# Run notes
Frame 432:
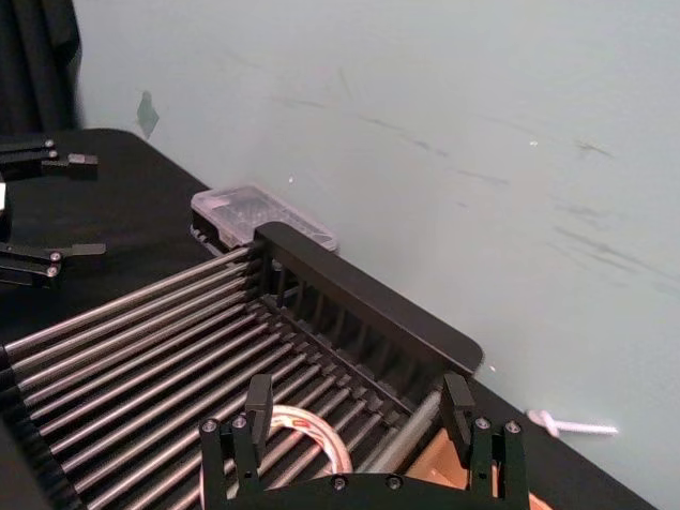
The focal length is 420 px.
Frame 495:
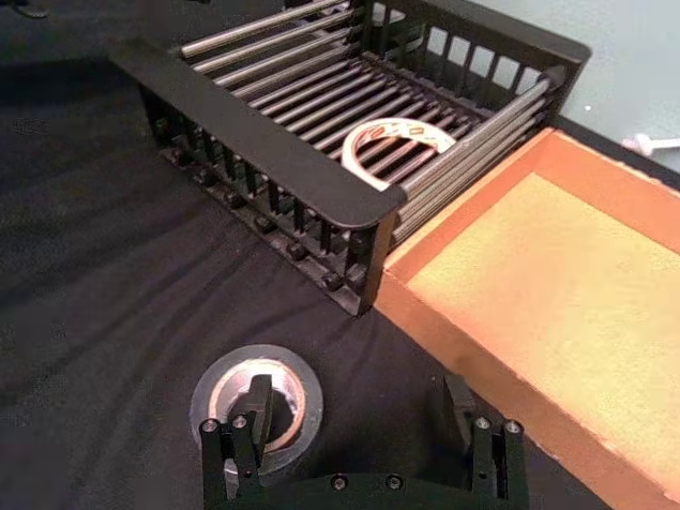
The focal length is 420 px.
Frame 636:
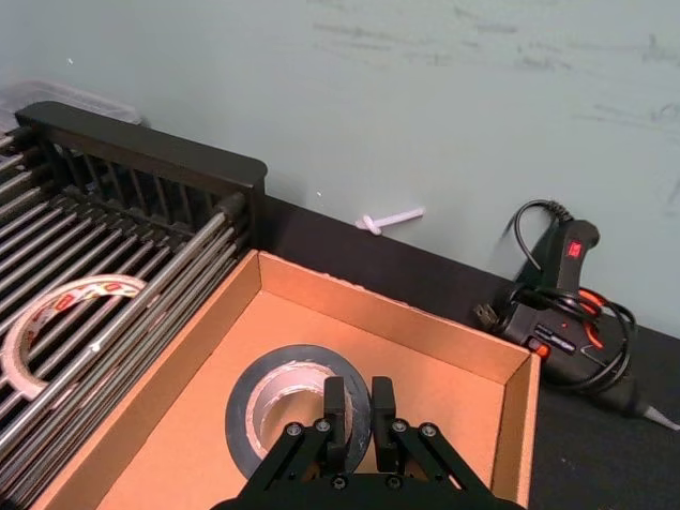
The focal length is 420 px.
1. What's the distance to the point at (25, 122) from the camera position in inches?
about 13.0 inches
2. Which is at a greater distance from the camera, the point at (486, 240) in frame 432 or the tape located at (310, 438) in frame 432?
the point at (486, 240) in frame 432
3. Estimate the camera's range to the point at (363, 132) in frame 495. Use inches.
about 13.0 inches
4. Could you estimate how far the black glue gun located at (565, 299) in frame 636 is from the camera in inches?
about 10.7 inches
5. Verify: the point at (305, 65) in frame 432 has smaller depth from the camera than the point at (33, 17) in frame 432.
yes
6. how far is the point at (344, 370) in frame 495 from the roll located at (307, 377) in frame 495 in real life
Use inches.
about 1.3 inches
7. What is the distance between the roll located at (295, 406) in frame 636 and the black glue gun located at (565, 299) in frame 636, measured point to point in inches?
about 7.4 inches
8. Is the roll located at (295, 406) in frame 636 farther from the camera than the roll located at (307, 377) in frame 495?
yes
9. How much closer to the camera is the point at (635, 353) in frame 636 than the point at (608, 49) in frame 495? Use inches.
2.2 inches
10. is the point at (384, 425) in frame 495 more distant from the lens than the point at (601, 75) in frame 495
no
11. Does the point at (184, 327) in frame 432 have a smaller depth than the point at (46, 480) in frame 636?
no
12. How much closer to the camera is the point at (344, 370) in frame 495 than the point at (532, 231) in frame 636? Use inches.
4.0 inches
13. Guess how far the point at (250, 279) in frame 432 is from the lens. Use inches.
about 15.0 inches
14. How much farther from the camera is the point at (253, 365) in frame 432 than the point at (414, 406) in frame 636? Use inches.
3.2 inches
